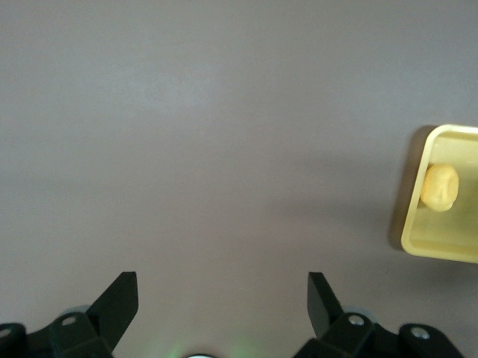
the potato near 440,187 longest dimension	9.0 cm
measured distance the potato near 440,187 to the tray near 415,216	8.3 cm
